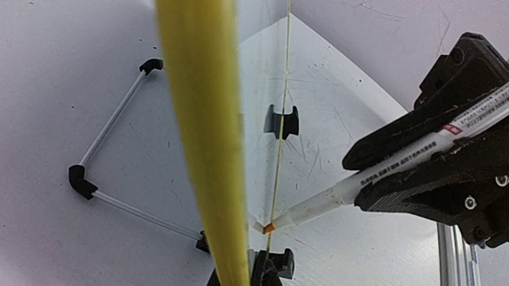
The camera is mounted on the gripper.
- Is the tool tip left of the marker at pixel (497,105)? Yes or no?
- Yes
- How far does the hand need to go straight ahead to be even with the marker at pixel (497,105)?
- Close to 1.6 centimeters.
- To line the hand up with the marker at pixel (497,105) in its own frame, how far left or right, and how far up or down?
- You'd move 9.2 centimeters right and 5.5 centimeters up.
